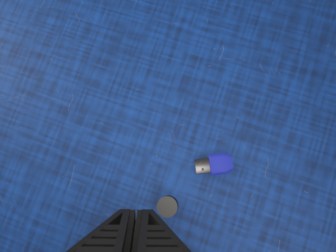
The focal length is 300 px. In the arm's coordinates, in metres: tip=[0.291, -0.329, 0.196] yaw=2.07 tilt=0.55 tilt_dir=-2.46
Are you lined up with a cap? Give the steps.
Cap: at (167, 206)
Going straight down, the gripper lands at: (164, 200)
Offset right in the picture ≈ 0.003 m
Offset up in the picture ≈ -0.004 m
Picture right, in the arm's axes = (cos(yaw), sin(yaw)) = (cos(2.07), sin(2.07)) = (-0.479, 0.878)
Picture up, in the arm's axes = (-sin(yaw), cos(yaw)) = (-0.878, -0.479)
Move = offset right * picture right + offset up * picture up = 0.003 * (-0.479, 0.878) + (-0.004) * (-0.878, -0.479) = (0.002, 0.005) m
Goal = tip + move = (0.291, -0.329) + (0.002, 0.005) = (0.293, -0.324) m
Length of the move = sqrt(0.002^2 + 0.005^2) = 0.005 m
Lined up (within 0.02 m)? 0.005 < 0.02, so yes
